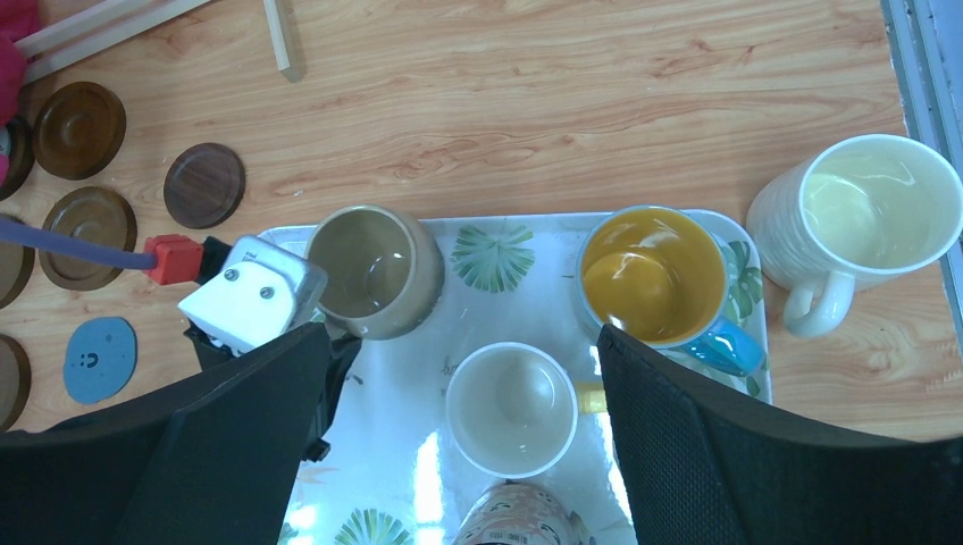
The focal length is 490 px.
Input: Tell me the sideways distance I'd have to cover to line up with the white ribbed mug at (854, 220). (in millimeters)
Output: It comes to 287 millimeters to the right.
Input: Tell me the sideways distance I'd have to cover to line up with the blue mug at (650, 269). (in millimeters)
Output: It comes to 141 millimeters to the right.
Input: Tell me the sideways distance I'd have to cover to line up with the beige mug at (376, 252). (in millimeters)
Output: It comes to 75 millimeters to the left.
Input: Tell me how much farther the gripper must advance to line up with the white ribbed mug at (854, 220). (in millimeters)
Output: 181 millimeters from the fingertips.
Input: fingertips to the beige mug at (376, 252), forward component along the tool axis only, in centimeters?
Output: Approx. 18 centimeters.
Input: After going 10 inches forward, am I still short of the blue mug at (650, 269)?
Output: no
